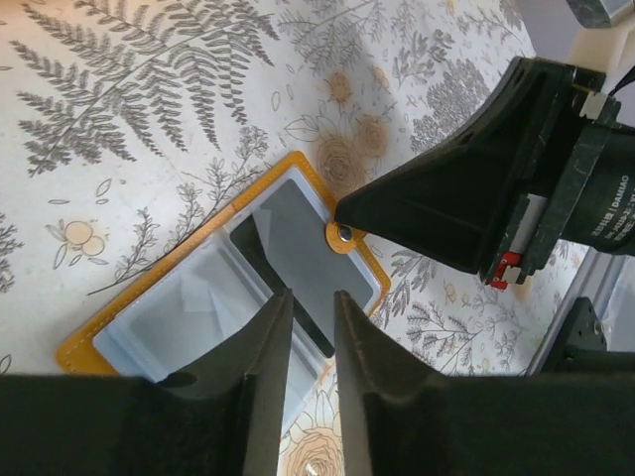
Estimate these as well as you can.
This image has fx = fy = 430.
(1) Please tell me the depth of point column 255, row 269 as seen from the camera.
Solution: roughly 8.5 inches
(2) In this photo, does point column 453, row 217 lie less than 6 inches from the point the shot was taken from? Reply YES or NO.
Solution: NO
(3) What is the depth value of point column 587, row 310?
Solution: roughly 17.4 inches
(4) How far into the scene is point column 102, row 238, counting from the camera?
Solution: roughly 6.9 inches
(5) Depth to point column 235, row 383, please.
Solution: roughly 2.8 inches
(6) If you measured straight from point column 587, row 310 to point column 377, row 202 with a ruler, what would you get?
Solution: roughly 13.7 inches
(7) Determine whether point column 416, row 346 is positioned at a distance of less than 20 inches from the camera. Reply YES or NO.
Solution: YES
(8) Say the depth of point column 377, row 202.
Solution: roughly 8.8 inches
